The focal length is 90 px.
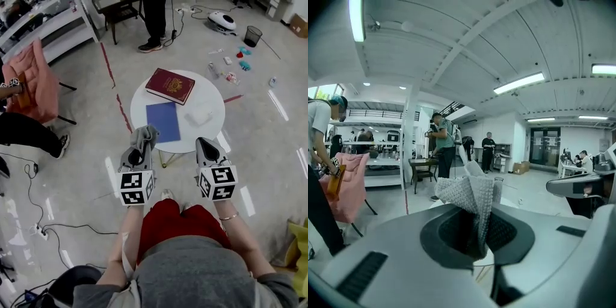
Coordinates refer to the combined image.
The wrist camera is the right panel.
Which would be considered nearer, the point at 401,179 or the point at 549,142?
the point at 401,179

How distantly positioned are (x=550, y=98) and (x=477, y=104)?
8.537ft

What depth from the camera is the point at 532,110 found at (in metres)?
2.915

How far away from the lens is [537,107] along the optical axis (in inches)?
102.03

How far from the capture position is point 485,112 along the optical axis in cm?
369.6

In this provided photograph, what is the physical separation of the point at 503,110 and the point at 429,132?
3.467 m

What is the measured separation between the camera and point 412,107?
7.082ft

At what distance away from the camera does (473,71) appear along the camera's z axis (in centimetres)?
174.9

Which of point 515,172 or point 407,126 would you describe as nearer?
point 407,126

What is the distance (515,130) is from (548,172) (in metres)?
2.887

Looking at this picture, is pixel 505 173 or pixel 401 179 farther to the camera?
pixel 505 173

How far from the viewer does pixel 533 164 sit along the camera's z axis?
13.604 ft

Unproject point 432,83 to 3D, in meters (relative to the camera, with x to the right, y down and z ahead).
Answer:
(-0.880, -2.002, 2.203)

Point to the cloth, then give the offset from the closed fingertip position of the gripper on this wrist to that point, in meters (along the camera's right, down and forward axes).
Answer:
(473, 194), offset (-0.012, -0.019, -0.031)

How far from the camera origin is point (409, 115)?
213.8 centimetres

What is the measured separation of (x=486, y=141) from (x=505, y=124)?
1.211 m

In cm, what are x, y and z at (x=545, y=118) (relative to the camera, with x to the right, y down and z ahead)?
(333.4, -147.8, 266.8)

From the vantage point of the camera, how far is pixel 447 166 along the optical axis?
1.540 meters
